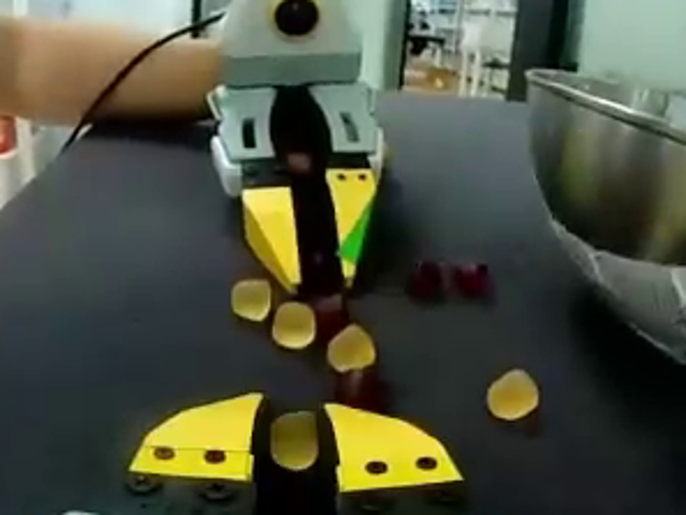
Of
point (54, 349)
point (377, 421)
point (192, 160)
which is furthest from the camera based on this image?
point (192, 160)

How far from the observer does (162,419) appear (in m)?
0.12

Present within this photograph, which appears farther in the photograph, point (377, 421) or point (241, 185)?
point (241, 185)

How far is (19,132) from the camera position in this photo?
1.36 m

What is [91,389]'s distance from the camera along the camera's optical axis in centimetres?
12.3

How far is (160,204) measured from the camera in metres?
0.24

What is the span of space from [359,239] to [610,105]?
0.368 feet

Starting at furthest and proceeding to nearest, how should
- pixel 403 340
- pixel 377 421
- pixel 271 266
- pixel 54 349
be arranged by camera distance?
pixel 271 266 > pixel 403 340 > pixel 54 349 > pixel 377 421

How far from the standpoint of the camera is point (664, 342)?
0.14m

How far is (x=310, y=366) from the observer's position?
0.15m

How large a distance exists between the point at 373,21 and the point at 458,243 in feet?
5.44

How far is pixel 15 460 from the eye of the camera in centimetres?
9.4

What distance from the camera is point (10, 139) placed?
53.27 inches

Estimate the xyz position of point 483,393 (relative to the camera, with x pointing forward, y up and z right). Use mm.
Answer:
(146, -44, 45)

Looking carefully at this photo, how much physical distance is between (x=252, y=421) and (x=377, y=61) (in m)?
1.81

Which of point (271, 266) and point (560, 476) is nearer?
point (560, 476)

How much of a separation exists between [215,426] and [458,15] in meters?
1.97

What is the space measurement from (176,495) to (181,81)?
340 mm

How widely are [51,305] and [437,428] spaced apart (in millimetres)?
133

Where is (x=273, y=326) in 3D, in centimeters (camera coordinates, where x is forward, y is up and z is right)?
(16.2, -2.4, -2.3)

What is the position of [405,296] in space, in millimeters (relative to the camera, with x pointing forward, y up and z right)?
(192, -16, 25)

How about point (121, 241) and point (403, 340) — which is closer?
point (403, 340)

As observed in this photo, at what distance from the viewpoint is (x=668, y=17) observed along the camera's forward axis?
21.44 inches
